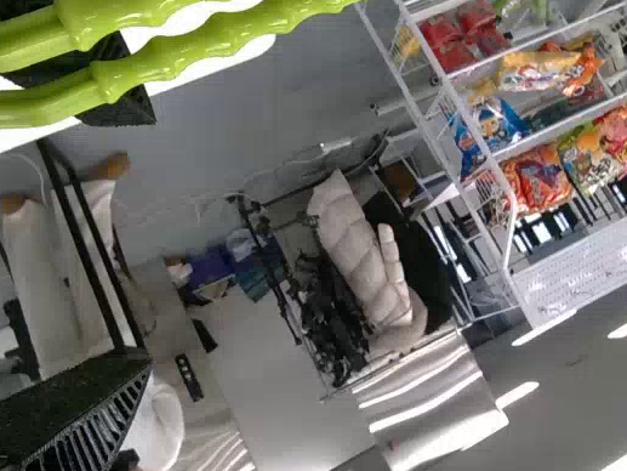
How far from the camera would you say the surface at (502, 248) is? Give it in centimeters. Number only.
154.1
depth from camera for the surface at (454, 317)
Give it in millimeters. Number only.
3606
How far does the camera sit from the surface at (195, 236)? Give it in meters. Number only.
3.693
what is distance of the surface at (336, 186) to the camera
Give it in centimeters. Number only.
340.6
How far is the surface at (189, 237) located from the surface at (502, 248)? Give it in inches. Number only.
103.5
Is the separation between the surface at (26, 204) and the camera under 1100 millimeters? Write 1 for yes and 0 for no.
0
